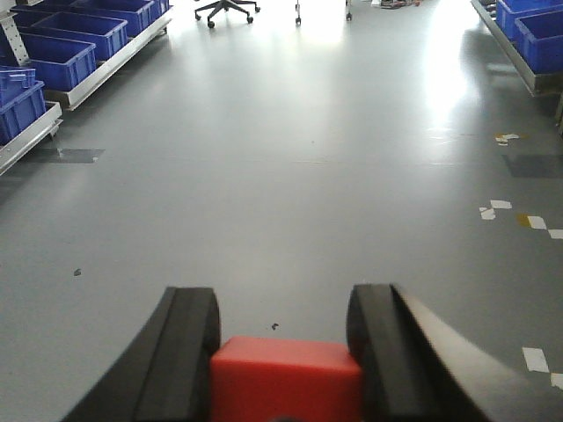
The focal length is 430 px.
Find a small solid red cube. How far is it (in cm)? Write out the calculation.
Position in the image: (266, 380)
Edge pixels: (211, 379), (361, 379)
Apparent size = 361 - 211 = 150 px
True size: about 3.3 cm
Depth = focal length * true size / apparent size = 430 * 3.3 / 150 = 9.5 cm
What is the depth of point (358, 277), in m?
1.429
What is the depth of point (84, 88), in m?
2.470
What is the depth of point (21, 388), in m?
1.215
